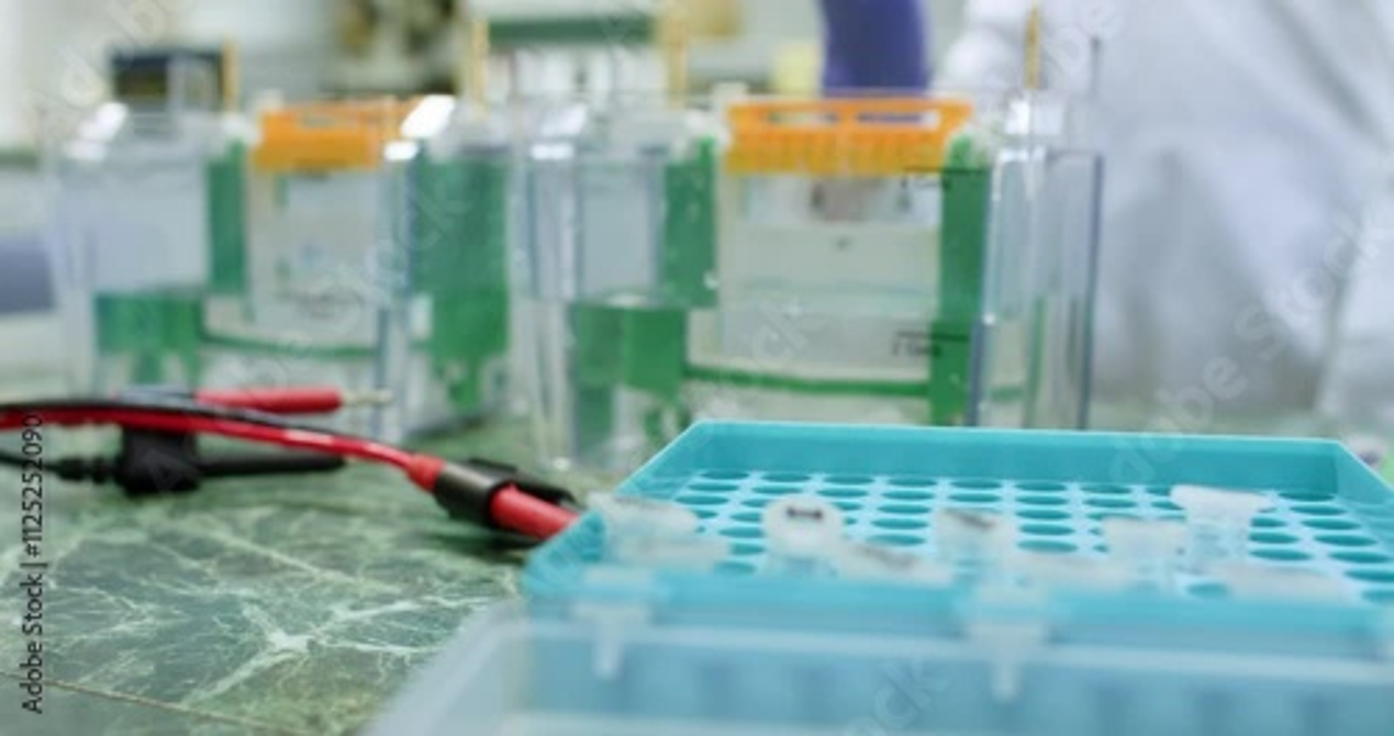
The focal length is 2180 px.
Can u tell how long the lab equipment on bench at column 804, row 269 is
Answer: ~0.152 m
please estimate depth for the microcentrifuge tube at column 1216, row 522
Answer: ~0.384 m
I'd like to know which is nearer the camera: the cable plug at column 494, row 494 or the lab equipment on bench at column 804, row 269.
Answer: The cable plug
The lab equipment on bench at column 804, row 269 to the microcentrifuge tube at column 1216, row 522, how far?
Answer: ~0.212 m
